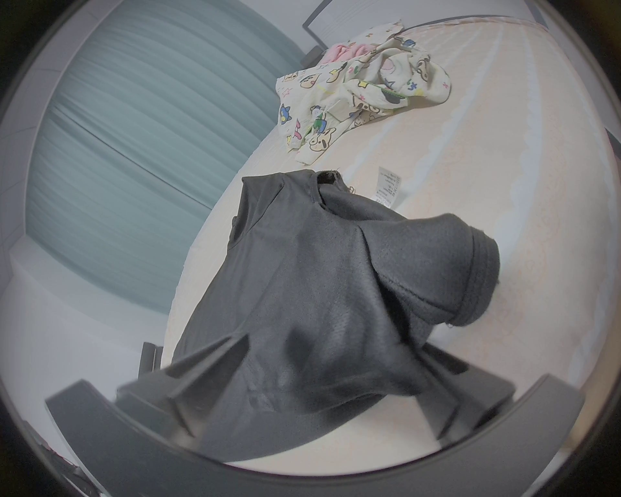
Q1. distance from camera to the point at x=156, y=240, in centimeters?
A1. approximately 134.6 centimeters

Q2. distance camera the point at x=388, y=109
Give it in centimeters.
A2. approximately 16.5 centimeters

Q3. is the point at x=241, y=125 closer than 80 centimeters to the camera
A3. no

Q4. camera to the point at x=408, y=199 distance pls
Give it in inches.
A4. approximately 4.4 inches

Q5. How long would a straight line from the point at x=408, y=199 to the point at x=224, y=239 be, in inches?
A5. approximately 16.4 inches

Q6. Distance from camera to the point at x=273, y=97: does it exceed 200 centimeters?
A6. no

